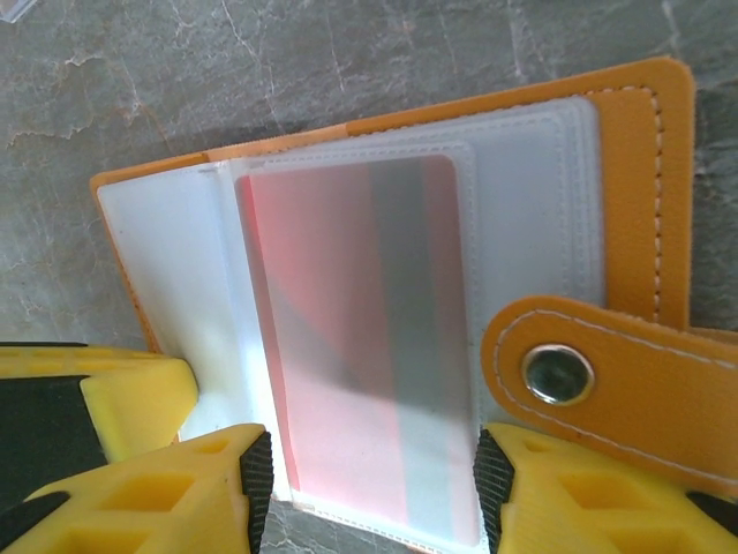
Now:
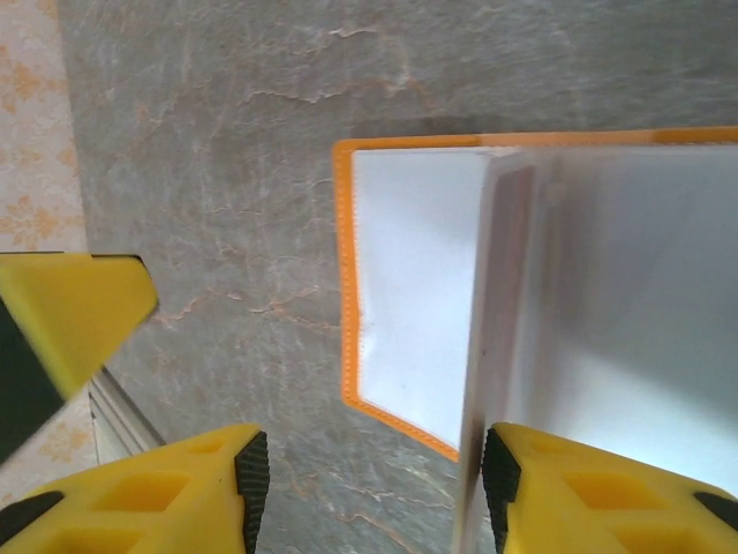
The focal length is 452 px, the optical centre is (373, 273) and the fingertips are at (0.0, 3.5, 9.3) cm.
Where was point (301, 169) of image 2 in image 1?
[75, 210]
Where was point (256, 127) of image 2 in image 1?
[27, 171]
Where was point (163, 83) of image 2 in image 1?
out of view
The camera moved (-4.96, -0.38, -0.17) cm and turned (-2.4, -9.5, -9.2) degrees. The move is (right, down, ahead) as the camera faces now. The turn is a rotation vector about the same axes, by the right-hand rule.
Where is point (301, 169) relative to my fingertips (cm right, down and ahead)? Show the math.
Same point in image 1: (75, 210)
Lens distortion: small
Corrected for the turn = (75, 210) rotated by (2.4, 9.5, 9.2) degrees = (184, 159)
Disparity in x = 184 − 301 = -117 px
Pixels from centre = 184 − 373 = -189 px
Depth = (focal length × move right − pixels from centre × move ahead) ÷ disparity = (452 × (-4.96) − (-189) × (-0.17)) ÷ (-117) = (-2241.92 − 32.13) ÷ (-117) = -2274.05 ÷ (-117) = 19.4 cm
Right of the camera = (x − centre x) × depth ÷ focal length = (301 − 373) × 19.4 ÷ 452 = -3.1 cm
Down from the camera = (y − centre y) × depth ÷ focal length = (169 − 273) × 19.4 ÷ 452 = -4.5 cm
Offset = (right, down, depth) − fingertips = (-3.1, -4.5, 19.4) − (0.0, 3.5, 9.3) = (-3.1, -8.0, 10.1) cm
Would the fingertips close on that exact spot? no
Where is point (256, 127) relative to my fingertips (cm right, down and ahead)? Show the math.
Same point in image 1: (27, 171)
Lens distortion: small
Corrected for the turn = (27, 171) rotated by (2.4, 9.5, 9.2) degrees = (149, 118)
Disparity in x = 149 − 256 = -107 px
Pixels from centre = 149 − 373 = -224 px
Depth = (focal length × move right − pixels from centre × move ahead) ÷ disparity = (452 × (-4.96) − (-224) × (-0.17)) ÷ (-107) = (-2241.92 − 38.08) ÷ (-107) = -2280 ÷ (-107) = 21.3 cm
Right of the camera = (x − centre x) × depth ÷ focal length = (256 − 373) × 21.3 ÷ 452 = -5.5 cm
Down from the camera = (y − centre y) × depth ÷ focal length = (127 − 273) × 21.3 ÷ 452 = -6.9 cm
Offset = (right, down, depth) − fingertips = (-5.5, -6.9, 21.3) − (0.0, 3.5, 9.3) = (-5.5, -10.4, 12.0) cm
Would the fingertips close on that exact spot? no
